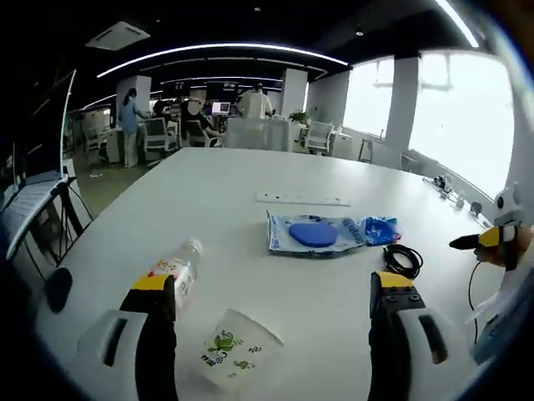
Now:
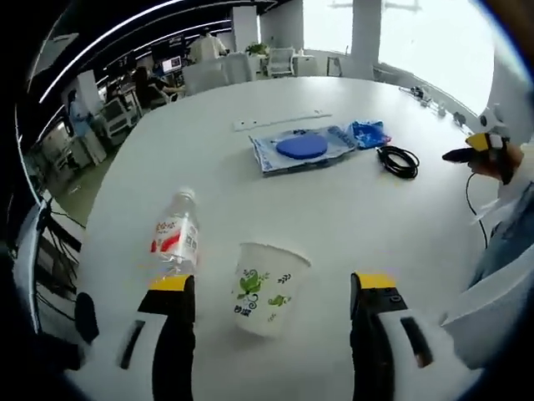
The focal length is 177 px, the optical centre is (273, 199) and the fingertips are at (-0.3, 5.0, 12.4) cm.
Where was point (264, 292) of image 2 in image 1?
[233, 354]
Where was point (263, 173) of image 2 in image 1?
[269, 250]
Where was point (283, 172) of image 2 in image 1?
[287, 255]
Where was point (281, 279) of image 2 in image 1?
[252, 349]
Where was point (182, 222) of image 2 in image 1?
[182, 269]
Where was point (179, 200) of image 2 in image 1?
[186, 249]
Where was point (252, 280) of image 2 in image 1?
[226, 341]
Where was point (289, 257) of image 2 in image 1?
[266, 335]
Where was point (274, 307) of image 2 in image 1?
[237, 368]
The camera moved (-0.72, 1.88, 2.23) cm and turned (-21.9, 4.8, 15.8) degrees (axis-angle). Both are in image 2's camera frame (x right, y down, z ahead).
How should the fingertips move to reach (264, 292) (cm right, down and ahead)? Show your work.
Match in image 1: (233, 354)
Lens distortion: too large to triangulate
Depth by eye ≈ 13.4 cm
Right of the camera ≈ -0.7 cm
Down from the camera ≈ 7.9 cm
Offset = (right, down, depth) - fingertips = (-0.7, 7.9, 13.4) - (-0.3, 5.0, 12.4) = (-0.4, 2.9, 1.0) cm
Between the fingers? no
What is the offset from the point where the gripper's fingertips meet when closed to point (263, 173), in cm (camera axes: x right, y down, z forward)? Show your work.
Match in image 1: (269, 250)
Lens distortion: too large to triangulate
Depth by eye ≈ 30.0 cm
Right of the camera = (x - centre x) · depth / focal length = (263 - 273) · 30.0 / 177 = -1.7 cm
Down from the camera = (y - centre y) · depth / focal length = (173 - 199) · 30.0 / 177 = -4.4 cm
Offset = (right, down, depth) - fingertips = (-1.7, -4.4, 30.0) - (-0.3, 5.0, 12.4) = (-1.4, -9.4, 17.6) cm
Between the fingers? no
